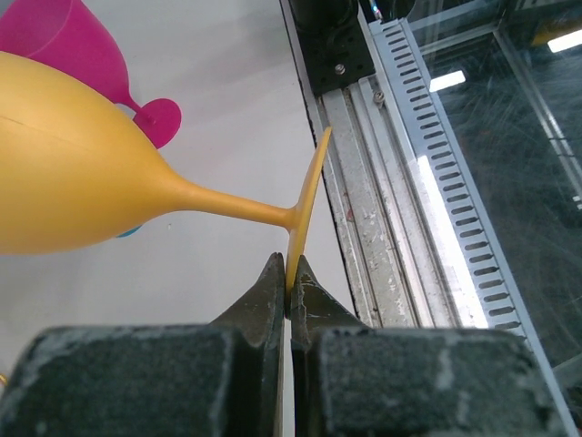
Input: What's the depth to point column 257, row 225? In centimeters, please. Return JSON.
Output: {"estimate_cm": 36.2}
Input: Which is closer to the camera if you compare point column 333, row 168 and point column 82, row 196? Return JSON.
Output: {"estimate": "point column 82, row 196"}
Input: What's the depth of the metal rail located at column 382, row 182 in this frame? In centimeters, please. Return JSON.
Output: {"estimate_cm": 33.7}
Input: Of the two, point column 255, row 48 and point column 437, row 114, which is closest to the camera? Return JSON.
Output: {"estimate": "point column 437, row 114"}
